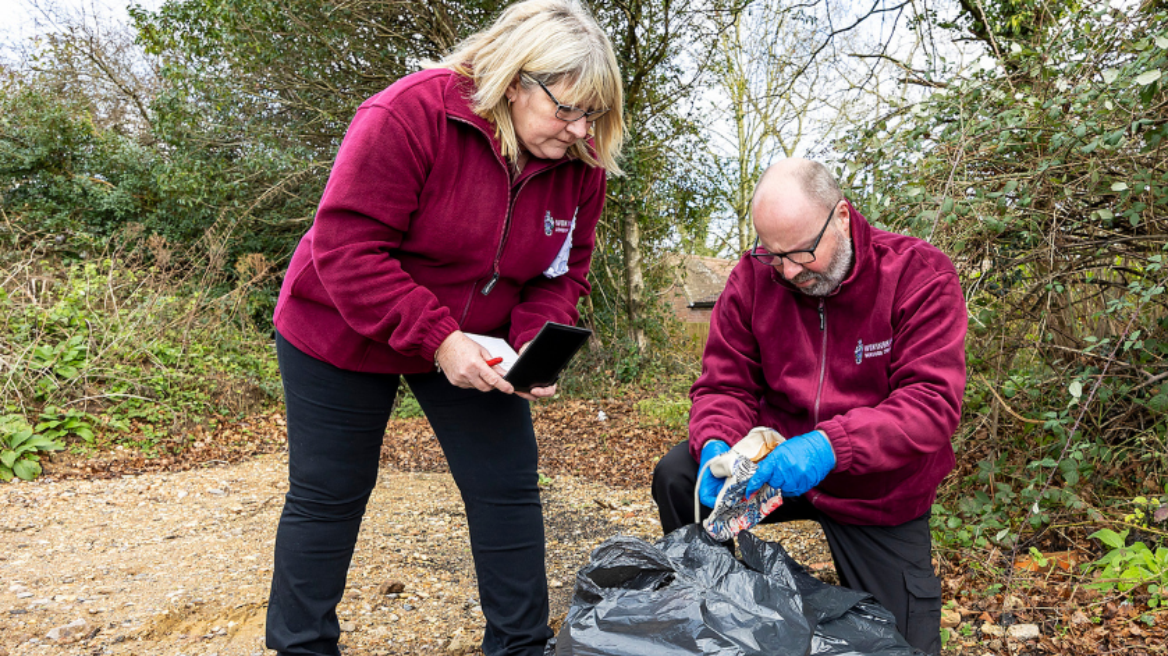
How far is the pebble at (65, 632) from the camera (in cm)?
267.6
